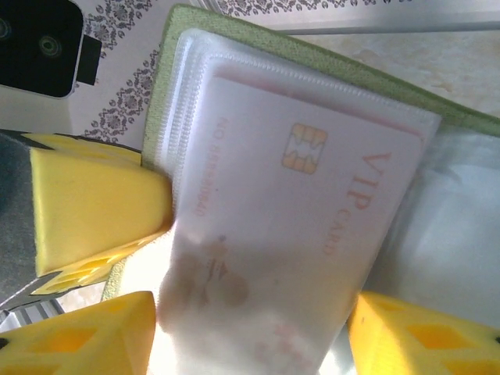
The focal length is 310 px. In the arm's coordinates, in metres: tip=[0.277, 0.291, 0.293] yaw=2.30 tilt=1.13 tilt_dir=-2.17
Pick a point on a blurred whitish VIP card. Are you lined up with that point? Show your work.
Blurred whitish VIP card: pixel (297, 211)
Spot straight below the gripper: (252, 306)
Gap right in the image ≈ 0.023 m
Gap up in the image ≈ 0.017 m
Image right, in the arm's axes = (cos(yaw), sin(yaw)) = (cos(2.30), sin(2.30)) = (-0.666, 0.746)
Image up, in the arm's axes = (-sin(yaw), cos(yaw)) = (-0.746, -0.666)
Move = gap right * image right + gap up * image up = 0.023 * (-0.666, 0.746) + 0.017 * (-0.746, -0.666) = (-0.028, 0.006) m
Target = tip + move = (0.277, 0.291) + (-0.028, 0.006) = (0.249, 0.297) m
Length of the move = sqrt((-0.028)^2 + 0.006^2) = 0.029 m
Lined up (within 0.02 m)? 0.029 >= 0.02, so no
